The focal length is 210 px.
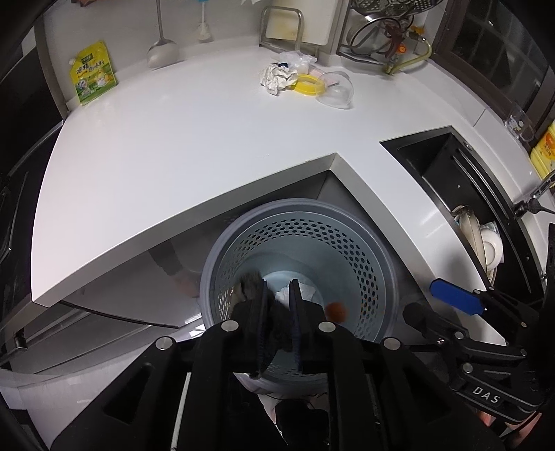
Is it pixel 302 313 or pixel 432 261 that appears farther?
pixel 432 261

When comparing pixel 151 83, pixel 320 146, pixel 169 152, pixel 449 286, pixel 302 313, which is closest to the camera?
pixel 302 313

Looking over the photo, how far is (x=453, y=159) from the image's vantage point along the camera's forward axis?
0.44 meters

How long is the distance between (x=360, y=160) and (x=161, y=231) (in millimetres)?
267

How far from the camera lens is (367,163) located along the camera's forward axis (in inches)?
10.54

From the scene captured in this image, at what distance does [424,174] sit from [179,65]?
2.675 feet

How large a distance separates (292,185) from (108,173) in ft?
0.89

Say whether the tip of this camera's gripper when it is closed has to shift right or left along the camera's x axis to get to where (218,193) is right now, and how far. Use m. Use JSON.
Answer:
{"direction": "left", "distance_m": 0.063}

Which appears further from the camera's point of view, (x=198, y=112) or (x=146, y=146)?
(x=198, y=112)

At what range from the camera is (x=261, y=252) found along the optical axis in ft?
1.28

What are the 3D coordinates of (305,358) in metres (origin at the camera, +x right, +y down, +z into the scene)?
(0.009, 0.044, 0.064)

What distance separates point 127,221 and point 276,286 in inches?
14.74

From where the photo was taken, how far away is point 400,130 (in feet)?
1.09

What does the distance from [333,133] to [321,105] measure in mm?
88

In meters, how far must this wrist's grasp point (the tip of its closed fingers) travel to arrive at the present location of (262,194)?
0.16

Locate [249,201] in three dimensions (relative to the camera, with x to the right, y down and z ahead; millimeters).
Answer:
(-37, -39, 270)

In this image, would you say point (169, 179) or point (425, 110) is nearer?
point (169, 179)

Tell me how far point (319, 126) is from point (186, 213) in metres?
0.23

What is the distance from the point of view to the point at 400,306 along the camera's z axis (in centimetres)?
26.9

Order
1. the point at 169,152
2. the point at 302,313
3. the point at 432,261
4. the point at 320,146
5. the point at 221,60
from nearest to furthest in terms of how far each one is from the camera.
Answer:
the point at 302,313
the point at 432,261
the point at 169,152
the point at 320,146
the point at 221,60

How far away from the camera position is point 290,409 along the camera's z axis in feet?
1.94

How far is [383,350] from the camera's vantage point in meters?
0.06

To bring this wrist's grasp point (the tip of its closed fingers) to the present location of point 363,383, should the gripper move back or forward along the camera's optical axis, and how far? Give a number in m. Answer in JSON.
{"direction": "back", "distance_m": 0.083}

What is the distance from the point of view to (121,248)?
18.6 cm

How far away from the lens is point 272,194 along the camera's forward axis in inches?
11.29

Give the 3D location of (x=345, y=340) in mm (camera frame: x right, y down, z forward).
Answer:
(25, 40, 69)

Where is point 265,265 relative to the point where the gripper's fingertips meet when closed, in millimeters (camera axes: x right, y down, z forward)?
(-26, 39, 331)
